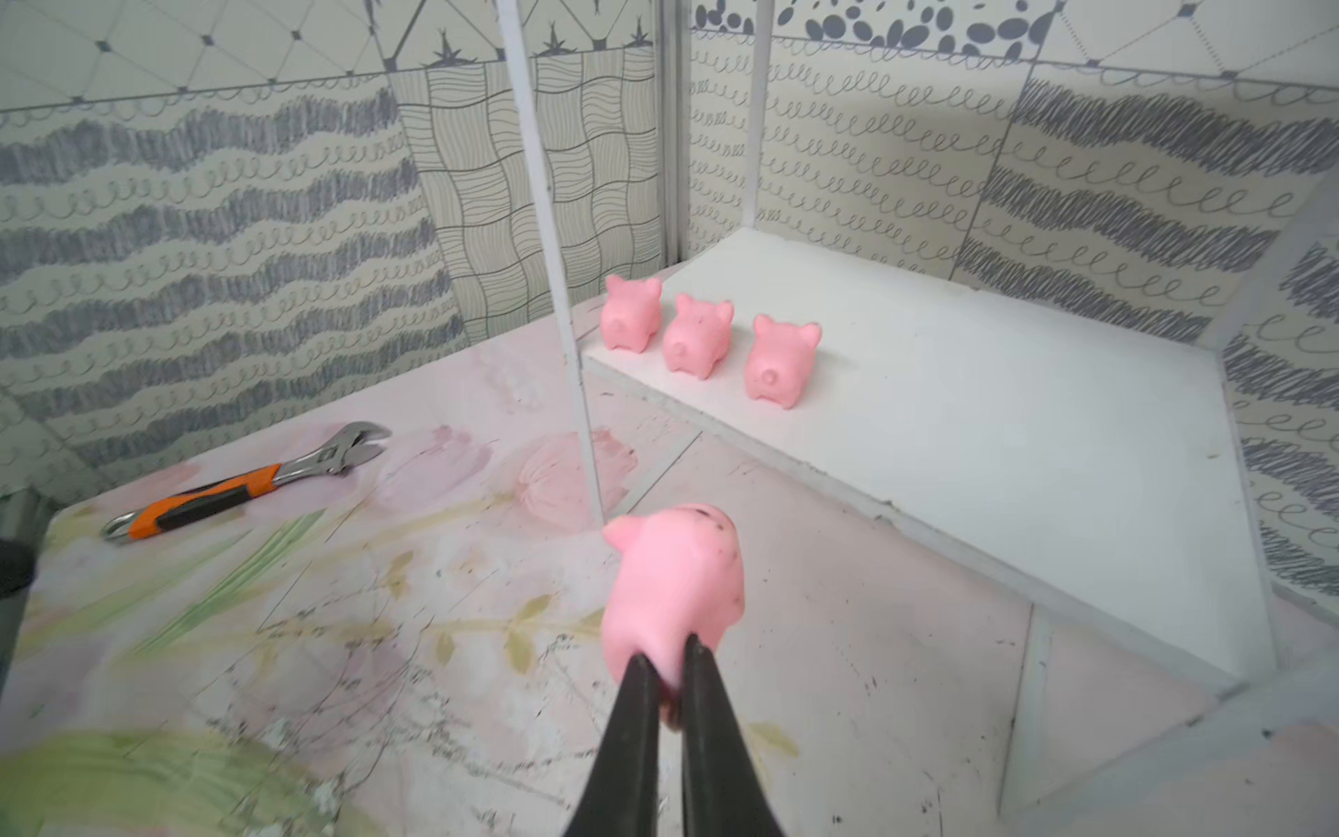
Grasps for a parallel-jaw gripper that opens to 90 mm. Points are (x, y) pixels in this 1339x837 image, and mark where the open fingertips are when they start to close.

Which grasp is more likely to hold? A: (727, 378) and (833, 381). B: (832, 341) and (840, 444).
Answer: A

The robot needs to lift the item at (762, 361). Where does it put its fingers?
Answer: [[725, 371], [835, 389]]

